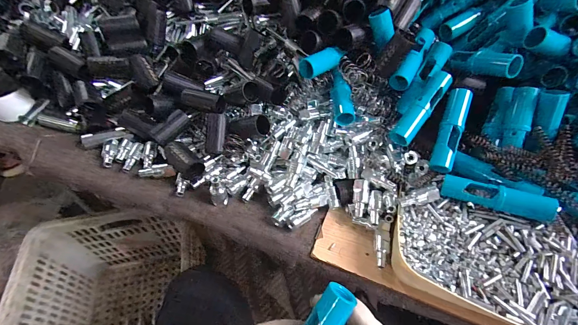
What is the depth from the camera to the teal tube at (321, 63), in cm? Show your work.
Opposite edges: (298, 72), (344, 52)
Real size parallel to the image plane: about 7.5 cm
Size in the image = sqrt((344 - 298)^2 + (72 - 52)^2) = 50 px
Focal length: about 280 px
Depth = focal length * real size / size in the image = 280 * 7.5 / 50 = 42.0 cm
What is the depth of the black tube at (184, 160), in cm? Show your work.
Opposite edges: (167, 144), (199, 176)
Real size parallel to the image plane: about 7.0 cm
Size in the image = sqrt((199 - 167)^2 + (176 - 144)^2) = 45 px
Depth = focal length * real size / size in the image = 280 * 7.0 / 45 = 43.6 cm
